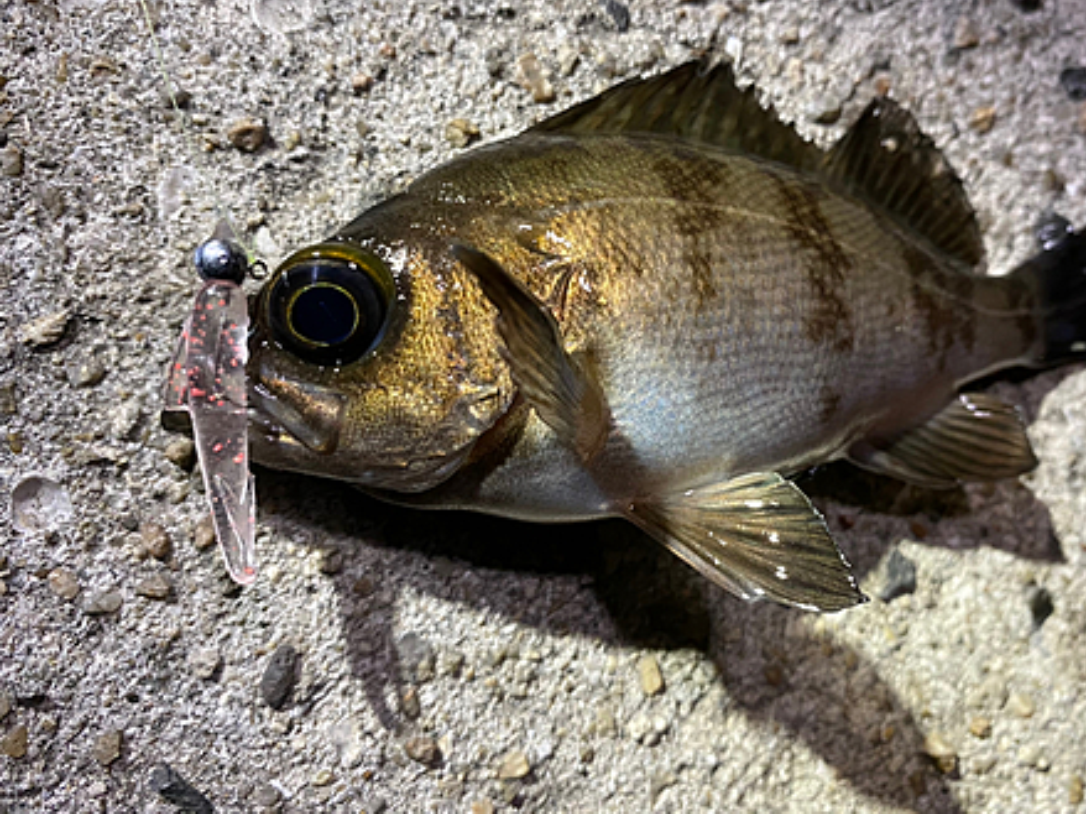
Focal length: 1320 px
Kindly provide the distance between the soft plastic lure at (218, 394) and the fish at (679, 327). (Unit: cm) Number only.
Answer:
6.0
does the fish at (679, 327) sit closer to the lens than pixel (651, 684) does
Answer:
Yep
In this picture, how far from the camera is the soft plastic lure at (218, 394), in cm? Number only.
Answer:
16.8
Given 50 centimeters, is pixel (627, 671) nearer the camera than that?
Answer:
Yep
